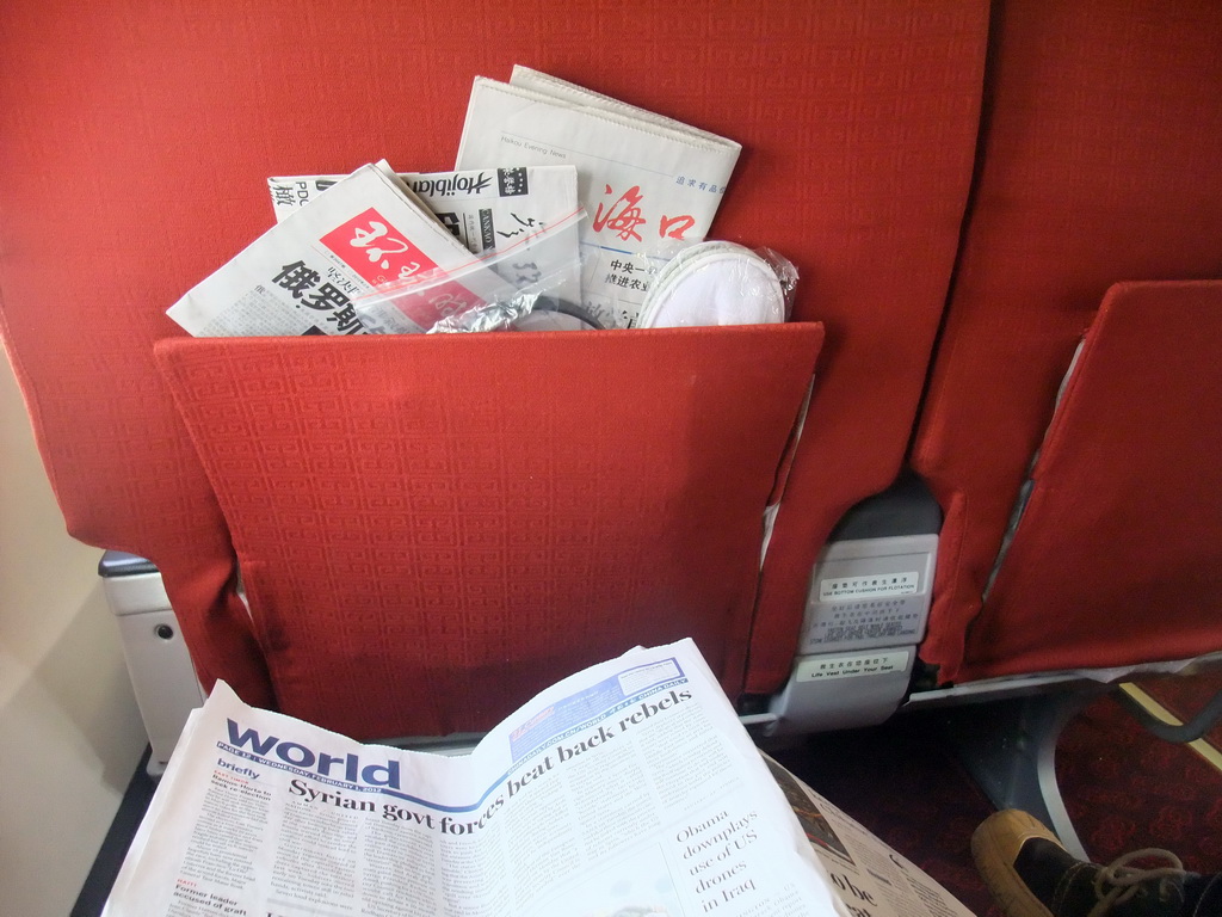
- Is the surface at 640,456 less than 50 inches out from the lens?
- yep
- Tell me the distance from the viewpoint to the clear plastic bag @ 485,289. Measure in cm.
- The clear plastic bag @ 485,289 sits about 56.2 centimeters away.
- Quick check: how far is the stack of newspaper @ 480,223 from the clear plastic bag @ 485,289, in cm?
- I get 3.6 centimeters.
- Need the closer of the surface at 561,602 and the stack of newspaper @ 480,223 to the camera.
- The stack of newspaper @ 480,223 is the nearer one.
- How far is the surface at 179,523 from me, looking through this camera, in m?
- Depth: 0.584 meters.
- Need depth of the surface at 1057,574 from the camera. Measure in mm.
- Looks like 717 millimeters.
